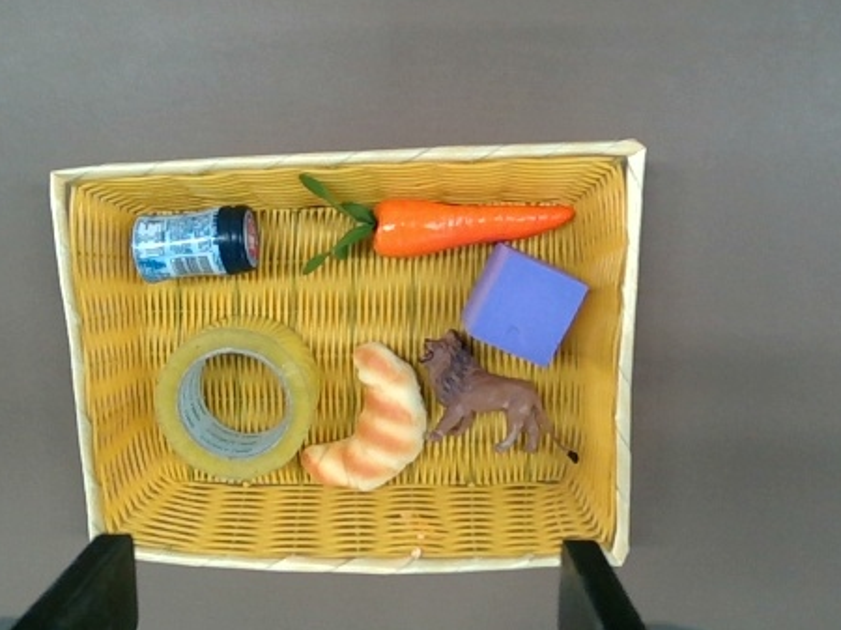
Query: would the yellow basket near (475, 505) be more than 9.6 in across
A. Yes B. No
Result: A
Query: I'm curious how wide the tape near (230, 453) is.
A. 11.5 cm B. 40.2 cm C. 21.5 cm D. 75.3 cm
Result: A
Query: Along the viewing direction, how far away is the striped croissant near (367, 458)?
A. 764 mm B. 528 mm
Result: B
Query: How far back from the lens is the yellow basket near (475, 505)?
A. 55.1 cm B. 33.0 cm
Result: A
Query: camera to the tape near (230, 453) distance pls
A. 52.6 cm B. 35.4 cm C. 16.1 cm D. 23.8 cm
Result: A
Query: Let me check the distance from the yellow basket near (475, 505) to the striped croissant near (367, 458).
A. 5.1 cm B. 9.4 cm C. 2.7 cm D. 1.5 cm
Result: B
